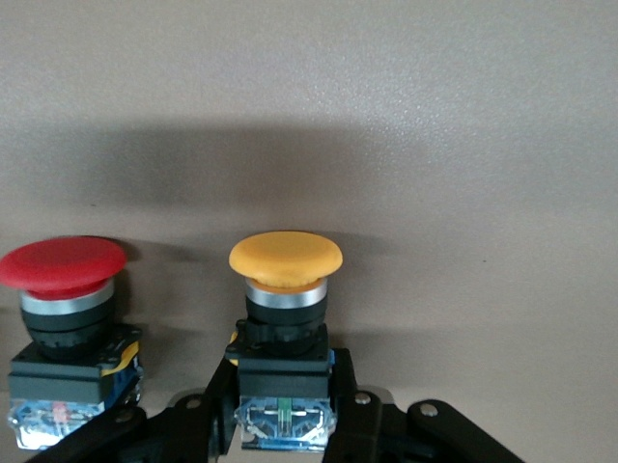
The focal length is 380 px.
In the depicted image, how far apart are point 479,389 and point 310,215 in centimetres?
11.2

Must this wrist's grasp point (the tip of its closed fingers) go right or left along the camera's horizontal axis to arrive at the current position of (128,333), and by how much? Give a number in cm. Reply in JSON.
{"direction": "left", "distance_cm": 6.6}

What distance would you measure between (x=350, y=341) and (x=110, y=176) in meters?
0.120

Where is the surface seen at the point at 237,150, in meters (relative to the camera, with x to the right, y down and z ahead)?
(-0.028, -0.031, 0.143)

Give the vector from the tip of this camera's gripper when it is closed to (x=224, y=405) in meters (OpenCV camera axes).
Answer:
(-0.019, -0.001, -0.038)

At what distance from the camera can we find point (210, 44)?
5.23 inches

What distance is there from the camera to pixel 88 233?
5.99 inches

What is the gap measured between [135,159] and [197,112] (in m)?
0.031

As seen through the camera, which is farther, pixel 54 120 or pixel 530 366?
pixel 530 366

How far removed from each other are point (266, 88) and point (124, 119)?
2.17 inches

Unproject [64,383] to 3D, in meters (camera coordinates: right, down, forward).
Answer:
(-0.091, 0.056, 0.137)

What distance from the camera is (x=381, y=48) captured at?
0.435 feet

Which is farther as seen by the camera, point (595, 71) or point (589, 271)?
point (589, 271)

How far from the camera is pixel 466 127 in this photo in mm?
140

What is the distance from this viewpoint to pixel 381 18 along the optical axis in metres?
0.130

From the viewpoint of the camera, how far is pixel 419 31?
131 millimetres

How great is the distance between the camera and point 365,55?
0.133 m

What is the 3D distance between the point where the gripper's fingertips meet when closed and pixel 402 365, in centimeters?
5.2

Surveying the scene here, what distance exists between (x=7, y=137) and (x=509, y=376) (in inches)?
9.11

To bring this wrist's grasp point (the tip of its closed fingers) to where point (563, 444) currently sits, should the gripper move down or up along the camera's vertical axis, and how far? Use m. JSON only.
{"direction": "down", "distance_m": 0.041}

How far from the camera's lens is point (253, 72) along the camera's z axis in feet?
0.444

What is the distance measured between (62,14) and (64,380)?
0.432 feet

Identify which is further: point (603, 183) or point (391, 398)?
point (391, 398)

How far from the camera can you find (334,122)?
0.140 m

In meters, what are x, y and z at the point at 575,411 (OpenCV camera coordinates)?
(0.123, 0.083, 0.172)
